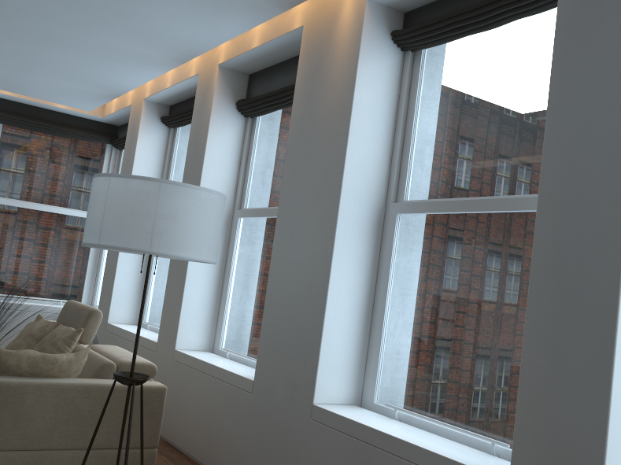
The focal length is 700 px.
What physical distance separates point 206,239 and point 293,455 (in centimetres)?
132

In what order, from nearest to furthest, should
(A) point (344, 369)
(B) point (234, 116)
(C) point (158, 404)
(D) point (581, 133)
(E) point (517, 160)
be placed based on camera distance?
(D) point (581, 133)
(E) point (517, 160)
(A) point (344, 369)
(C) point (158, 404)
(B) point (234, 116)

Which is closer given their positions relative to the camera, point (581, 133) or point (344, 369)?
point (581, 133)

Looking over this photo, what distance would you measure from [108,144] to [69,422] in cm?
556

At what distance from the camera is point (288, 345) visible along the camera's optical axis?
412 centimetres

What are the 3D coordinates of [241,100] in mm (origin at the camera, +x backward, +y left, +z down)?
(-5799, 574, -1099)

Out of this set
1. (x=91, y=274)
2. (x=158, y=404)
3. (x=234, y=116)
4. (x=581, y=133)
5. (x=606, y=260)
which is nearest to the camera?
(x=606, y=260)

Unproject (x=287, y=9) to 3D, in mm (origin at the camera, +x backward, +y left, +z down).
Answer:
(-4350, 142, -1395)

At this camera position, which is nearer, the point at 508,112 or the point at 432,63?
the point at 508,112

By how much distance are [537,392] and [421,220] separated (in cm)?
141

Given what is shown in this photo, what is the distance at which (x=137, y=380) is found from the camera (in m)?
3.60

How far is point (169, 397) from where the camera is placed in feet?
18.0

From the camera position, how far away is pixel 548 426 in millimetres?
2523

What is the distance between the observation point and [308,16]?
4551 mm

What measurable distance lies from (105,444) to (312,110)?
233 centimetres

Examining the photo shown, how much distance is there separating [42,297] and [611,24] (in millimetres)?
7594

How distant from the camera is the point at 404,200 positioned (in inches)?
158

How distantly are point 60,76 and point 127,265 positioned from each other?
1968 millimetres

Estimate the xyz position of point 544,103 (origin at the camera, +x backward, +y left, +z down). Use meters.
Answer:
(-3.24, -1.10, -0.61)

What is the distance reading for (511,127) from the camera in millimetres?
3387

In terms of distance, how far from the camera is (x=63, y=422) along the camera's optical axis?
402 centimetres

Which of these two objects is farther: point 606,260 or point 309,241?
point 309,241

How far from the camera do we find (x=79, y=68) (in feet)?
21.2
